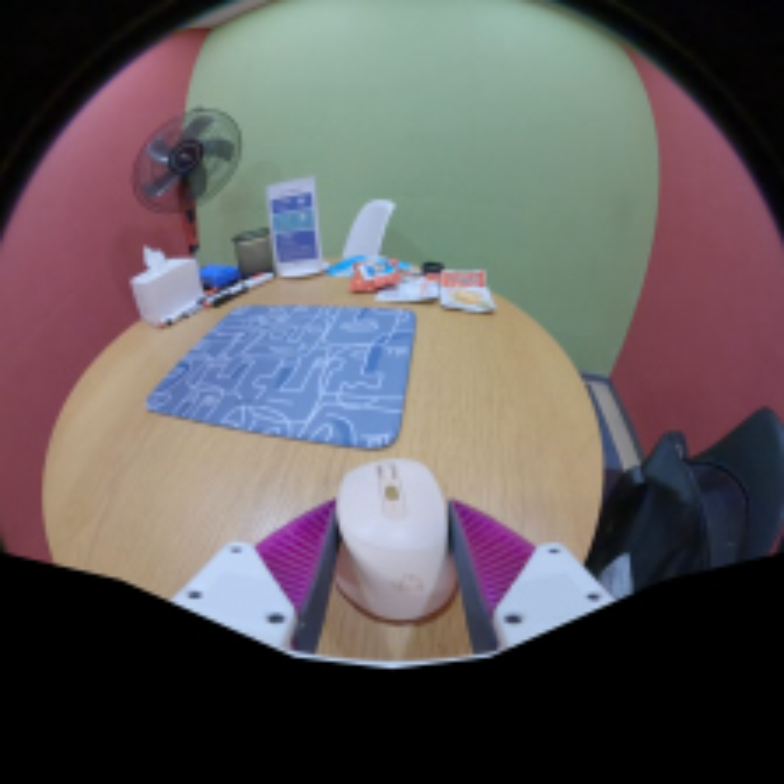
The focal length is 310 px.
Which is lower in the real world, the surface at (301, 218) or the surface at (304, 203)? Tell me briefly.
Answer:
It's the surface at (301, 218).
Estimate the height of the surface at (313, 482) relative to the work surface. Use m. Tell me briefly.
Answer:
It's 0.000 meters up.
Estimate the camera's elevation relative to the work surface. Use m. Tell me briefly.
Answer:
It's 0.196 meters up.
